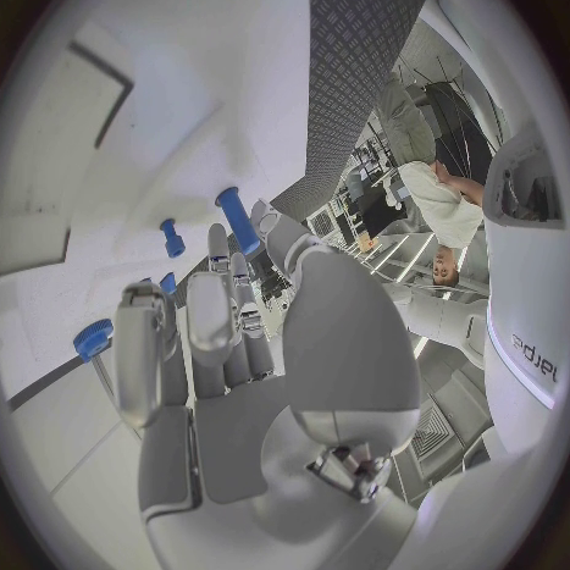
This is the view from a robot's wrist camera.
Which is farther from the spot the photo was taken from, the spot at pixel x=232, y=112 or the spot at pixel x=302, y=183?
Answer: spot at pixel x=302, y=183
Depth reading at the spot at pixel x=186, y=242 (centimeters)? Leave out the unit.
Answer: 13.8
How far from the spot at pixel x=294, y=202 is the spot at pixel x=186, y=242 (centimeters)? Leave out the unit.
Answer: 22.3
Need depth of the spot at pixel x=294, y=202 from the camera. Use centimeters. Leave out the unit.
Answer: 30.4
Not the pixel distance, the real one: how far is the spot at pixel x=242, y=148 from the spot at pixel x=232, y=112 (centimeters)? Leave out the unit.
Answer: 2.7
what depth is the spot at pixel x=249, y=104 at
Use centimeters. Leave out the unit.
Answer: 6.2
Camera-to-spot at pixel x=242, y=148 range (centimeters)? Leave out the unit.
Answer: 8.7
